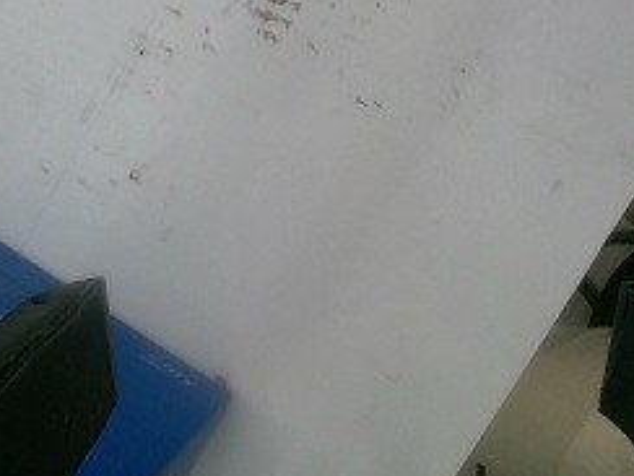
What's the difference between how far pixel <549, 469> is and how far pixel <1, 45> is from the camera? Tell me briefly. by 9.3 cm
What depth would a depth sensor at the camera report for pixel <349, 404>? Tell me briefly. 33.8 cm from the camera.
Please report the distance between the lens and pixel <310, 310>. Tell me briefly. Estimated at 34.2 cm.
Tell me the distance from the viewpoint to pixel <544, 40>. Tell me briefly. Approximately 34.0 cm.
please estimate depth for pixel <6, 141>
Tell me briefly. Close to 35.9 cm.
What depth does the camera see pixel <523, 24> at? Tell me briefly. The depth is 34.1 cm.
